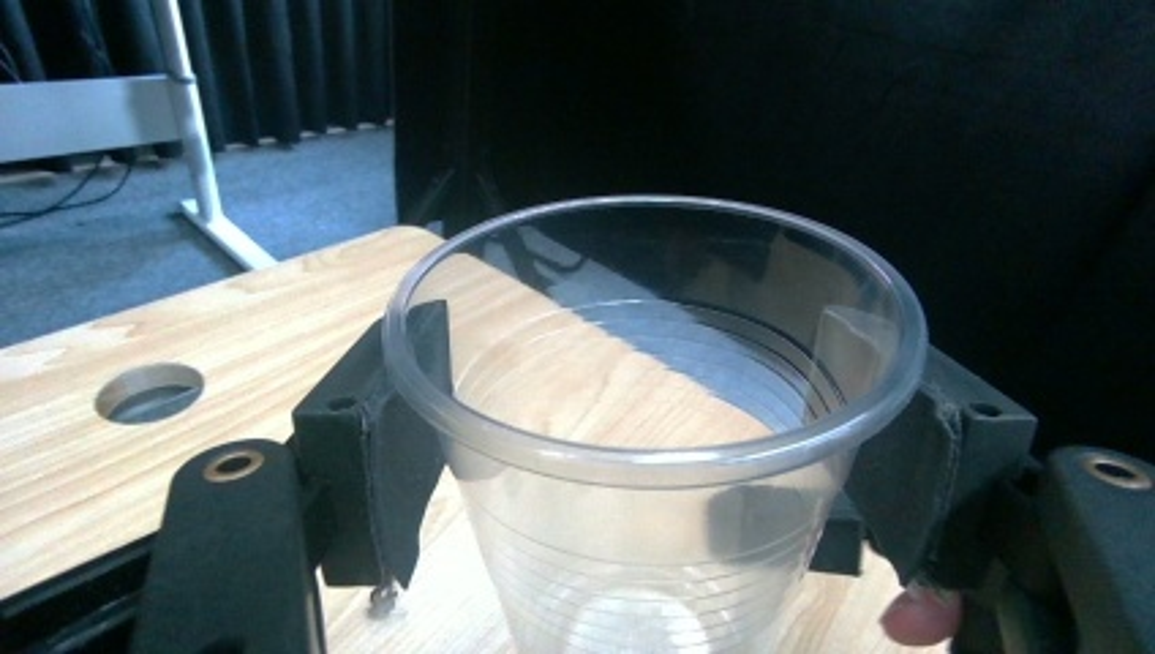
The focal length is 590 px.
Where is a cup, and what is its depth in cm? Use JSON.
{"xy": [687, 333], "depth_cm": 13.7}
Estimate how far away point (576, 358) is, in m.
0.14
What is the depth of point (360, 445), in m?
0.07
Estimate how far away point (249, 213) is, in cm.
168.7
